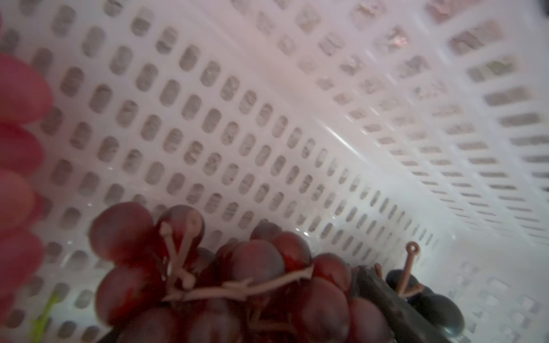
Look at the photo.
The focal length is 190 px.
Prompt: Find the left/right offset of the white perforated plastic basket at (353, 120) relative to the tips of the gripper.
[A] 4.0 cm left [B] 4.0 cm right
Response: B

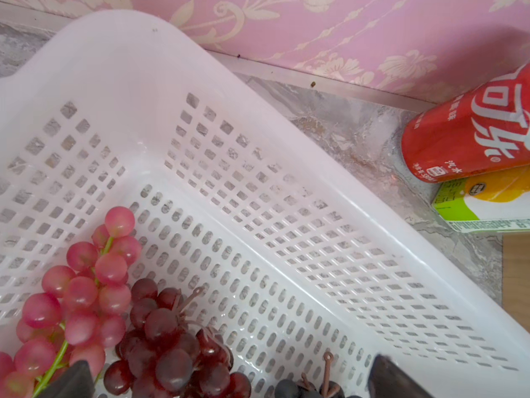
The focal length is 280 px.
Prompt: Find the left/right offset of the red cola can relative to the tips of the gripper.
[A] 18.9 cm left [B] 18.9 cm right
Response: B

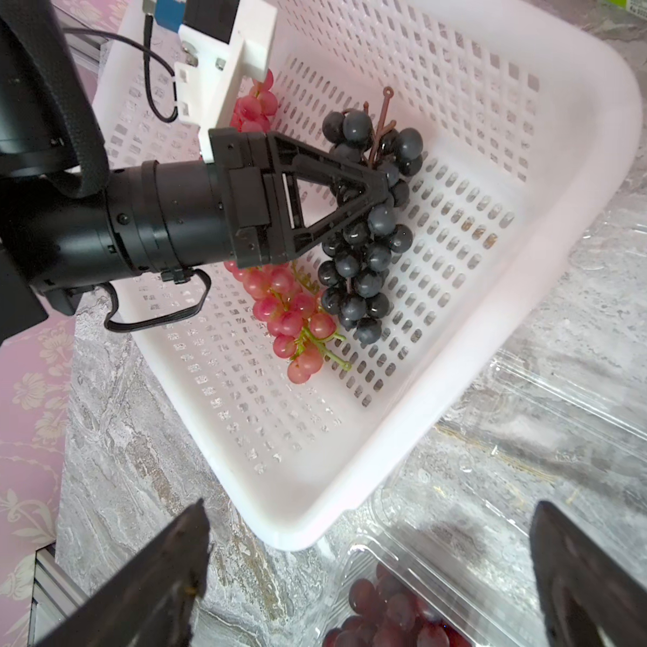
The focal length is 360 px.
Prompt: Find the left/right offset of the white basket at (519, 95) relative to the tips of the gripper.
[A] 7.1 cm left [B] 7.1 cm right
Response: B

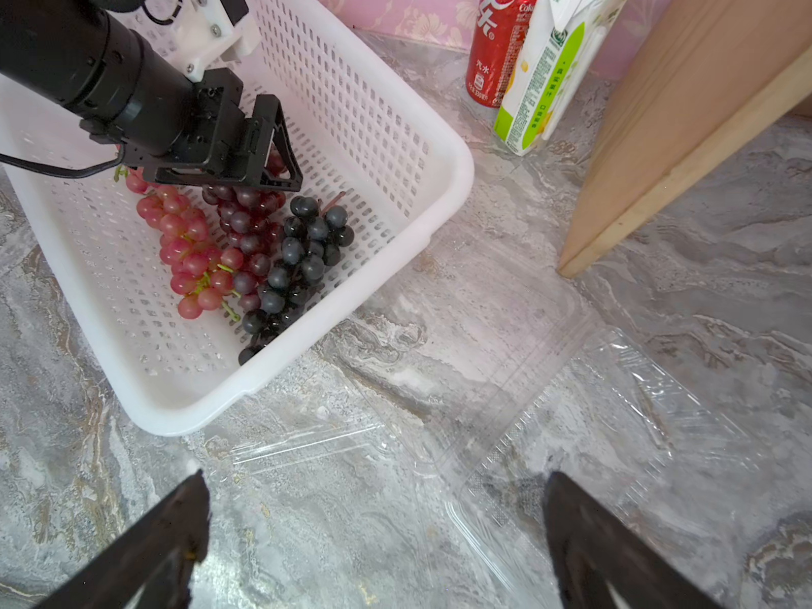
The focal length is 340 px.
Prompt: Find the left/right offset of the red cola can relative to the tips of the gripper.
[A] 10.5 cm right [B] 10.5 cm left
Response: A

